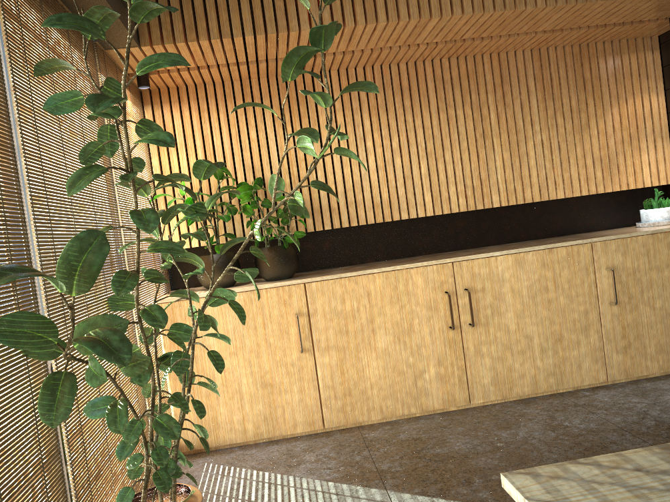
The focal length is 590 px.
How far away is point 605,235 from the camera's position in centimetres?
515

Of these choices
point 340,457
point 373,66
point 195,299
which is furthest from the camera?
point 373,66

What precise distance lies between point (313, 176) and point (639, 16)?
3062 millimetres

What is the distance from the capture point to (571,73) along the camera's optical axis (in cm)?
559

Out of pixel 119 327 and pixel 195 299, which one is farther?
pixel 195 299

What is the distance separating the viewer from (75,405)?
8.72ft

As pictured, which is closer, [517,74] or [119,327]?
[119,327]

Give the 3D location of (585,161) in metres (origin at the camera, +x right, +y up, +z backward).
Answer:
(2.39, 0.86, -5.64)

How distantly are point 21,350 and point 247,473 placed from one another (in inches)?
94.6

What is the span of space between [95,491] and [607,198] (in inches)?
204

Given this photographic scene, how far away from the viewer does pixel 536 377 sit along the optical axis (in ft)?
16.4

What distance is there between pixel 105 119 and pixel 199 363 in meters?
1.99

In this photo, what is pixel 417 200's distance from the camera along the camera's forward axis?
546 centimetres

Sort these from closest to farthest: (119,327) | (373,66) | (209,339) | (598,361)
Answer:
(119,327) < (209,339) < (598,361) < (373,66)

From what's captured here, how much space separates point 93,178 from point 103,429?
146 centimetres

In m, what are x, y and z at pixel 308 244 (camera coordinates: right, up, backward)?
(-0.25, 0.06, -5.57)

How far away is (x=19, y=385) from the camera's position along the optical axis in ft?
7.00

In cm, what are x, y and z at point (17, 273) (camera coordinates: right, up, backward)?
(-95, -7, -176)

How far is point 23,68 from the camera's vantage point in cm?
259

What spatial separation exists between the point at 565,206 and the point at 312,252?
2533 mm

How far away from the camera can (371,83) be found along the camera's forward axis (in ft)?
9.13

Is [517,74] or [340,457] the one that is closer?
[340,457]

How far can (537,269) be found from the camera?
16.3 feet
